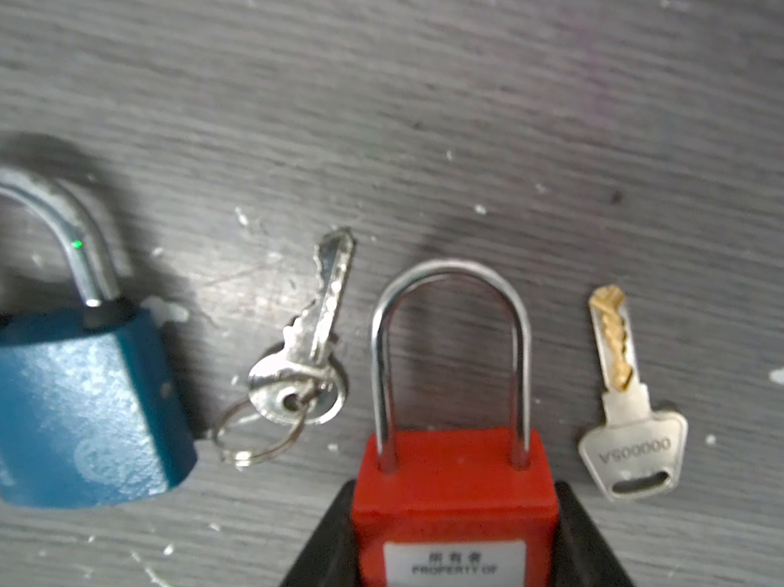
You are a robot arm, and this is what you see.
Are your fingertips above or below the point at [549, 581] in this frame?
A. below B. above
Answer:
B
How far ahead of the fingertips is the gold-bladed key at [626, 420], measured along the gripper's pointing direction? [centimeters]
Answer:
0.9 centimeters
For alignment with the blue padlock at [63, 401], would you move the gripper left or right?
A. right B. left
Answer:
B
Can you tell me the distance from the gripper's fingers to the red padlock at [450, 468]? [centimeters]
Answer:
1.5 centimeters
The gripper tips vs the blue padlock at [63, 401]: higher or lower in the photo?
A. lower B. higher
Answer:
A
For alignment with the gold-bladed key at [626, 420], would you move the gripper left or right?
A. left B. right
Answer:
B
